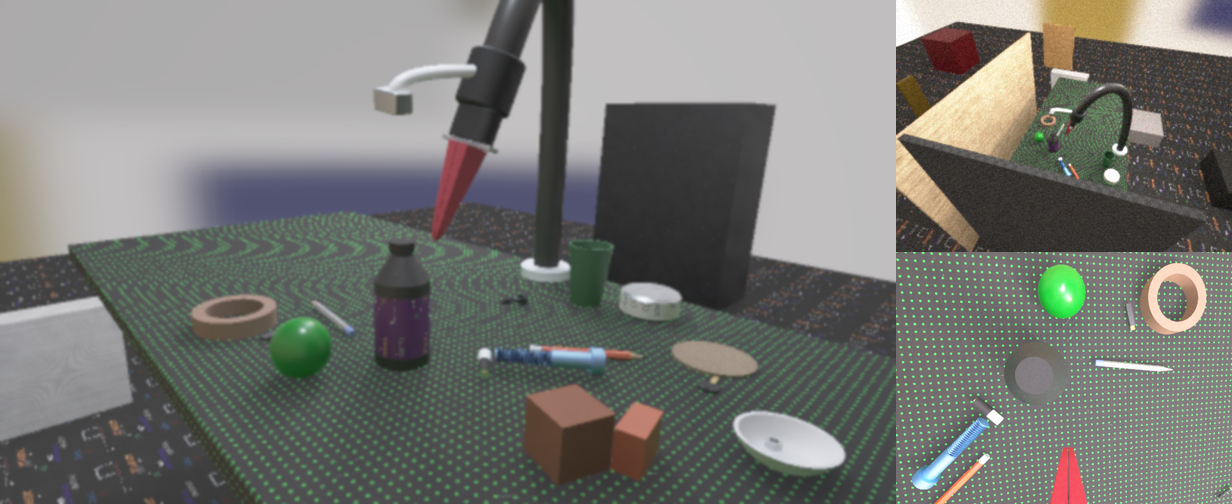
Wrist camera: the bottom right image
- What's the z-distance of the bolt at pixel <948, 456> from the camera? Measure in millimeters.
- 250 millimeters
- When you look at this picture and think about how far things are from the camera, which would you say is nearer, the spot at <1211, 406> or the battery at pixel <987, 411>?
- the battery at pixel <987, 411>
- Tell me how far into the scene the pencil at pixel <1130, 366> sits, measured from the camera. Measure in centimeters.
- 28.8 centimeters
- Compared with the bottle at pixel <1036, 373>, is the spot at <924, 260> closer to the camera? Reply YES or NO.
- NO
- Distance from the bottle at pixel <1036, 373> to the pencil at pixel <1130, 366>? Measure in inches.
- 8.0 inches
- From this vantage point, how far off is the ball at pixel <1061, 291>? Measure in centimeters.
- 21.7 centimeters
